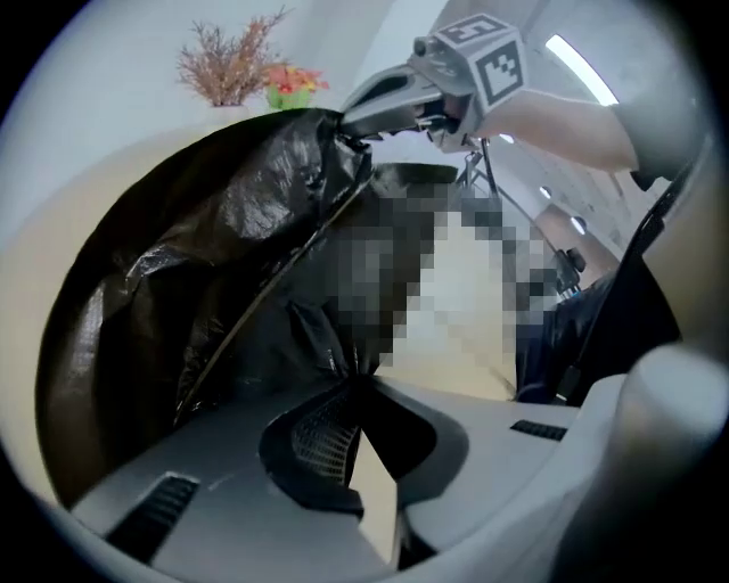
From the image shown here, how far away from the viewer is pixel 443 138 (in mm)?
155

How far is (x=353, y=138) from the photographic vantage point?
15.5 centimetres
